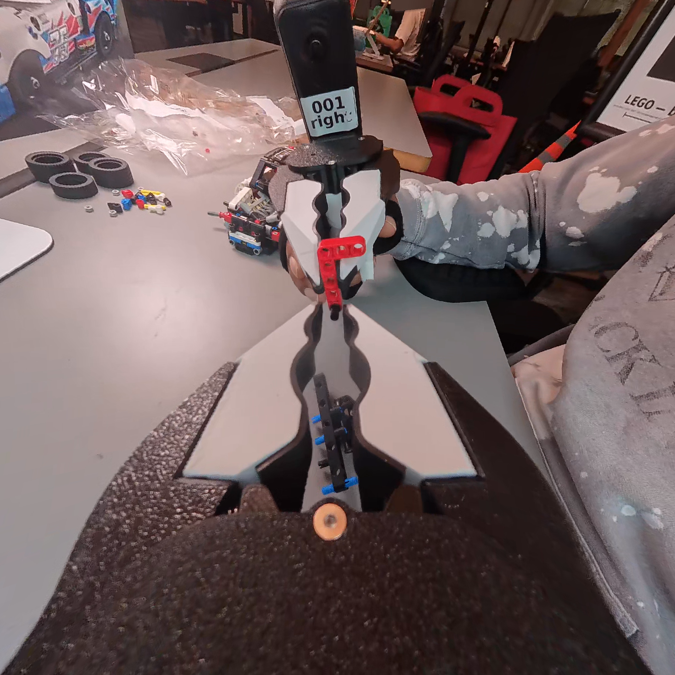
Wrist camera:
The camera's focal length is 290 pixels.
What's the z-distance of point column 177, row 14 from the camera? 107 in.
From where this photo was taken, how far away is point column 279, row 318? 11 in.
Let me know the depth of point column 83, row 145. 17 in.
Is it point column 241, row 0 or point column 534, row 415 that's farther from the camera? Point column 241, row 0.
Estimate depth: point column 382, row 70. 83 in.
Find the depth of point column 51, row 28. 16 in.
Distance of point column 534, row 415 relative to point column 279, row 318? 10 in.
Measure how far point column 177, row 14 and point column 83, row 145 are from each other. 147 in.
